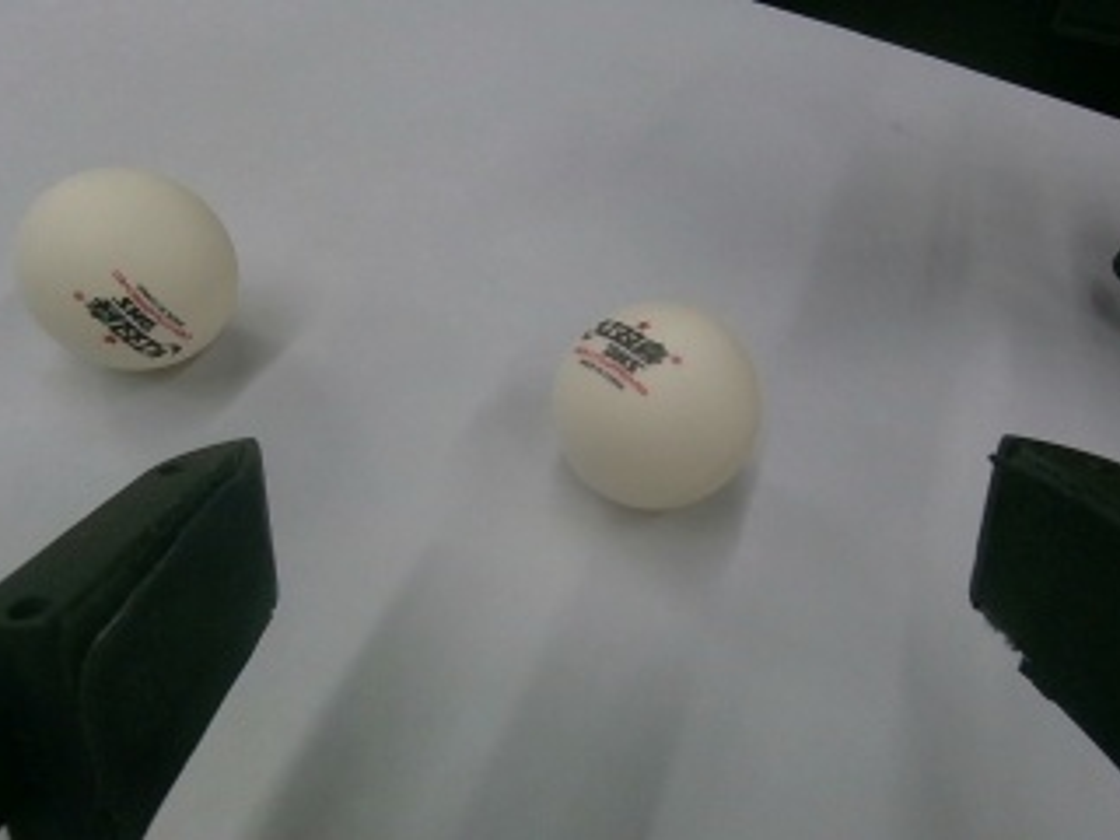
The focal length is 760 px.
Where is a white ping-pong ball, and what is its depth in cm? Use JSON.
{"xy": [127, 264], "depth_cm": 13.7}
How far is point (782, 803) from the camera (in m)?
0.12
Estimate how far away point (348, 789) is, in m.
0.12
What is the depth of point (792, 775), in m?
0.13
